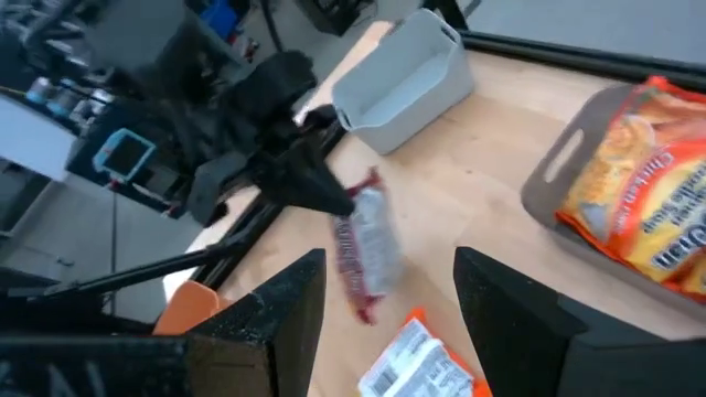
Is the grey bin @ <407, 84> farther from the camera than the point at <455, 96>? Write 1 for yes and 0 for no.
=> 1
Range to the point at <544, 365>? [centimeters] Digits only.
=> 6.3
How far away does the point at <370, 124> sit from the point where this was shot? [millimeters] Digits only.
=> 607
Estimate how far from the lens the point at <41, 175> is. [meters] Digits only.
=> 4.712
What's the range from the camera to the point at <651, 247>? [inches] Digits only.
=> 10.7
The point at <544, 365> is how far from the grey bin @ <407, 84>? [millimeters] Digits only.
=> 575
